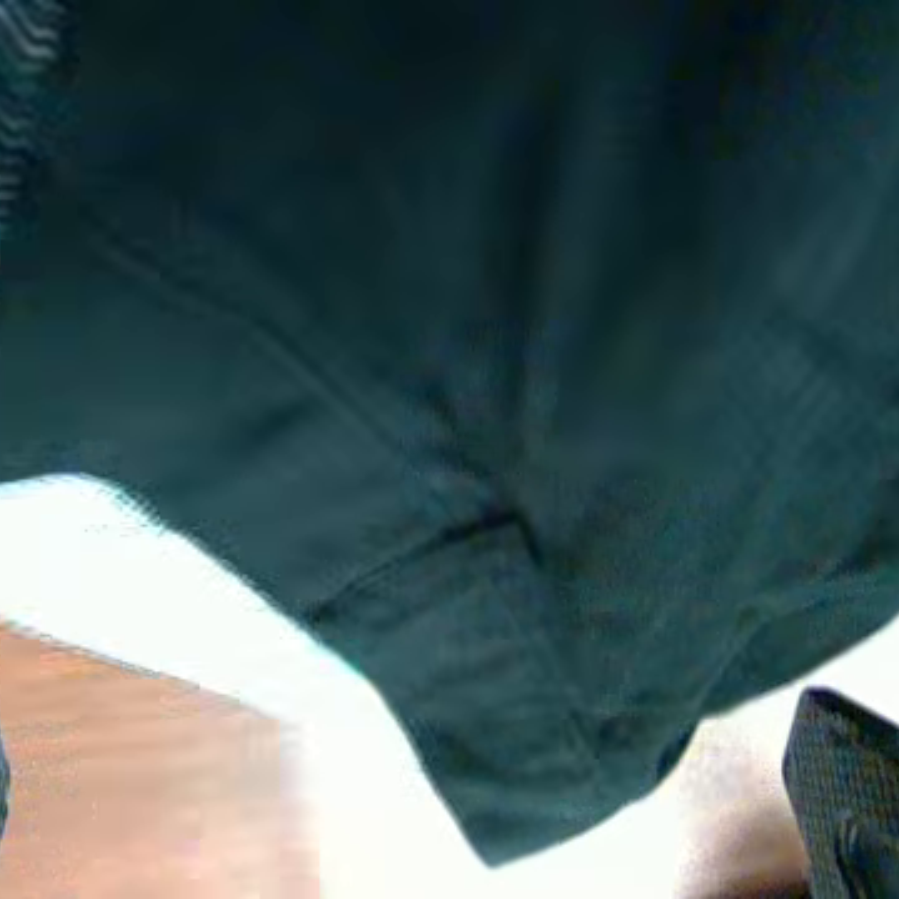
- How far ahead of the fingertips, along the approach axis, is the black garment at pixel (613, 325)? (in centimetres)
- 6.9cm
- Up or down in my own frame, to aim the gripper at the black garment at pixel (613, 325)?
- Up
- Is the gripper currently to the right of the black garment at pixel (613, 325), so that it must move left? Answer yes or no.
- No
